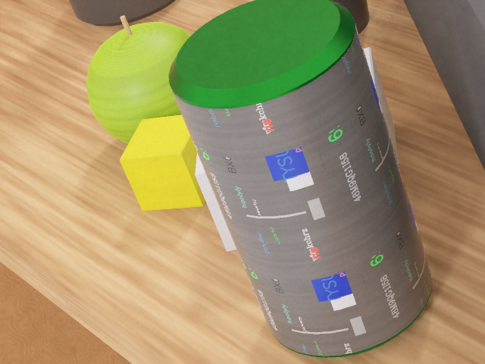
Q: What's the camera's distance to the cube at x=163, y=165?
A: ~0.576 m.
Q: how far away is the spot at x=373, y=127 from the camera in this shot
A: ~0.437 m.
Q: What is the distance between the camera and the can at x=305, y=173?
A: ~0.426 m.
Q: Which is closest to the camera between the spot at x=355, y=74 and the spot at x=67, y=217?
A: The spot at x=355, y=74.
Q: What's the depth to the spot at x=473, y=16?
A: ~0.414 m.
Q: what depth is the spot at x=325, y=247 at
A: ~0.444 m.
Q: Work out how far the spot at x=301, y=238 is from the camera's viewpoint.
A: ~0.442 m.
